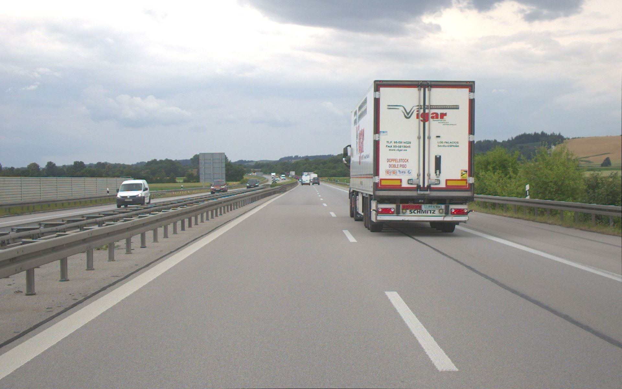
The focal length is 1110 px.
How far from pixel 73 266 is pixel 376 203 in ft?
59.1

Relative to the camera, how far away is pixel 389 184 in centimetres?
2712

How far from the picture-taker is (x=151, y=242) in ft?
83.0

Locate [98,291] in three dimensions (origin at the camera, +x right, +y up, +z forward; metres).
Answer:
(-2.76, -1.31, 14.58)

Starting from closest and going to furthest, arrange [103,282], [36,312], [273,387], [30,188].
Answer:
[273,387] → [36,312] → [103,282] → [30,188]

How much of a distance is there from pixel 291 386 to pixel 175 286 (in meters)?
7.37

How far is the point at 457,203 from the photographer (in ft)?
90.8

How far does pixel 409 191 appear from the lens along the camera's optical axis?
27.4 meters

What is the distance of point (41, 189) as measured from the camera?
2874 inches

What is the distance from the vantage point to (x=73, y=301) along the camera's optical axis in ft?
43.8

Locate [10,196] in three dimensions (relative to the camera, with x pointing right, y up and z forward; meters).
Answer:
(-17.73, -0.38, 66.04)

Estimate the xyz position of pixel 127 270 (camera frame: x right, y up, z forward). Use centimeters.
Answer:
(-294, -128, 1793)

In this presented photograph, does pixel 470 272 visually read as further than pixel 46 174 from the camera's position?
No

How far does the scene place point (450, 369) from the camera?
8.83 m

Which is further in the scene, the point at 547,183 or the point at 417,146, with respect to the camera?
the point at 547,183

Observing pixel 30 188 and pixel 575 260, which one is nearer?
pixel 575 260

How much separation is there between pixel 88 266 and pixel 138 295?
190 inches

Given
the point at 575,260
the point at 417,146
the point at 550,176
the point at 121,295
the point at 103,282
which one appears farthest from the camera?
the point at 550,176

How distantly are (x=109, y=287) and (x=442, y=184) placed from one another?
44.6 feet

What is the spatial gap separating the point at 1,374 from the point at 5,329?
2.63 meters

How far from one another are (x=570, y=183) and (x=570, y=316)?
3673cm

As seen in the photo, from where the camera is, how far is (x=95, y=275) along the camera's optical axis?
1703 centimetres

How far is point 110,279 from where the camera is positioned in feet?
53.5
